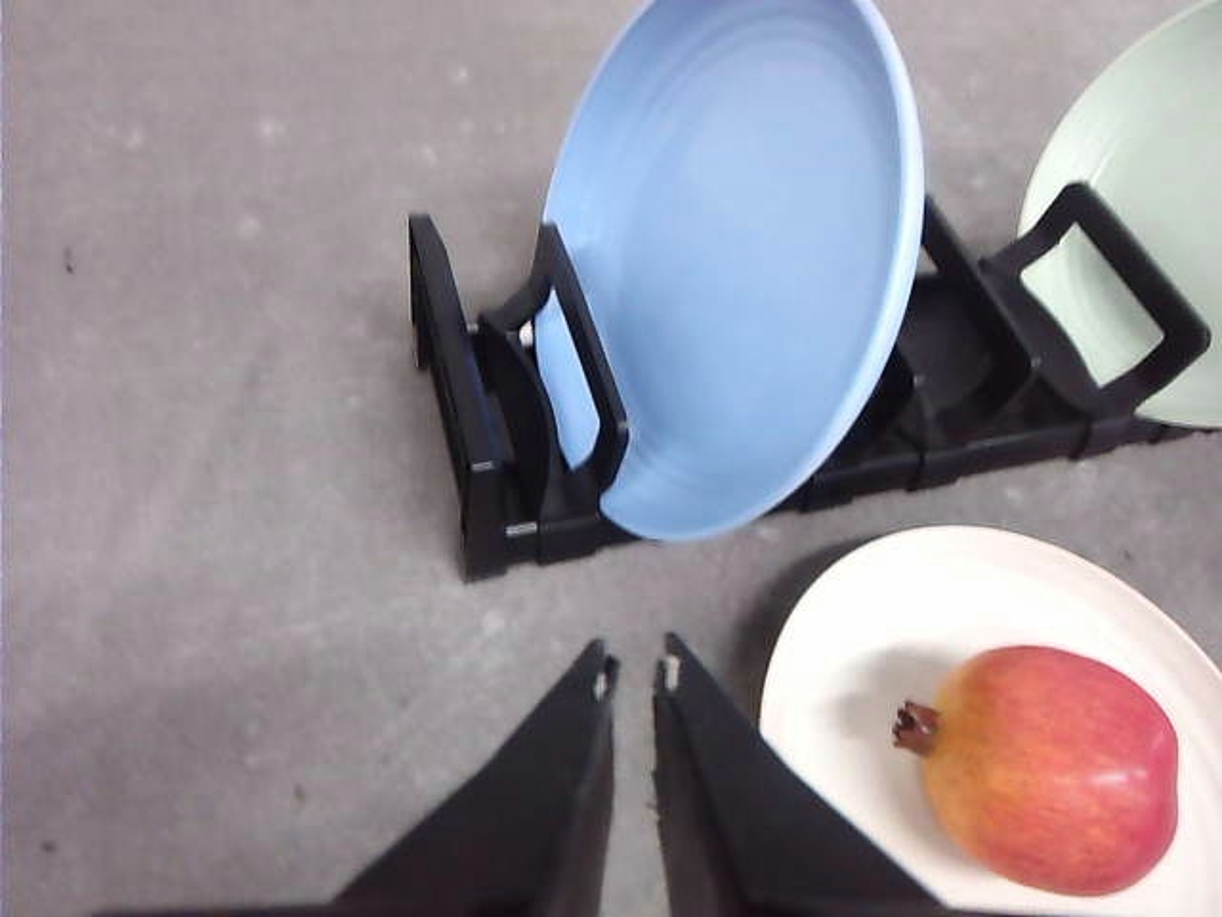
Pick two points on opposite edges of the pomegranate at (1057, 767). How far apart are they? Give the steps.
Physical span ≈ 7.5 cm
Edges: (955, 839), (1151, 701)
Span in pixels = √((1151 - 955)² + (839 - 701)²) = 240 px
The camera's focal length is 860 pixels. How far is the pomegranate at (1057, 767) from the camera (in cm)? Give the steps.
Distance from the camera = focal length · physical span / span in pixels = 860 · 7.5 / 240 = 26.9 cm
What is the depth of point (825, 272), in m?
0.276
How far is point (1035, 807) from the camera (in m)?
0.257
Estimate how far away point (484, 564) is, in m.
0.334
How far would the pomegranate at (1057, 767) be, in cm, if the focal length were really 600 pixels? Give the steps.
Distance from the camera = focal length · physical span / span in pixels = 600 · 7.5 / 240 = 18.8 cm
